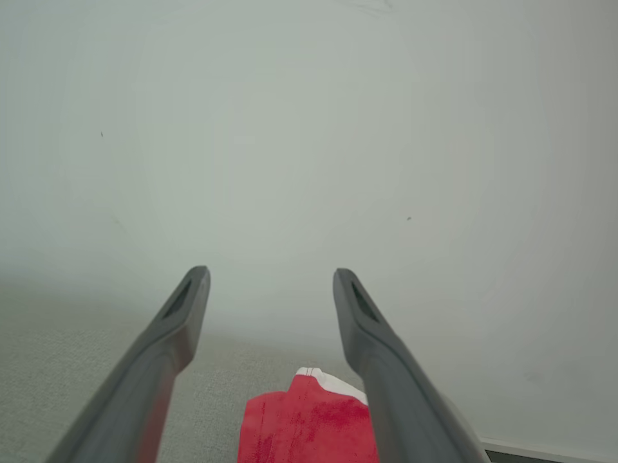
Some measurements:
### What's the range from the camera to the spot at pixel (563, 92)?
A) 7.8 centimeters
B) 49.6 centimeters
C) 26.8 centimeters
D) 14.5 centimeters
B

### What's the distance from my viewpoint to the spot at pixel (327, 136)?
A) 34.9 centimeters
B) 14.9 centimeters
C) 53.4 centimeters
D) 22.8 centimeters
C

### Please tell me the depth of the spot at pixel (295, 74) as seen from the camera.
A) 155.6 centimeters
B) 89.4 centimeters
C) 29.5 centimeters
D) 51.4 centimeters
D

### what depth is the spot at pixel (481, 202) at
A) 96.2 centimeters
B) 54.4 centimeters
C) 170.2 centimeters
B

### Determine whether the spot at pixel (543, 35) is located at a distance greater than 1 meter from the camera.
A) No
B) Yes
A

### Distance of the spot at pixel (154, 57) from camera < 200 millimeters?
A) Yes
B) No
B

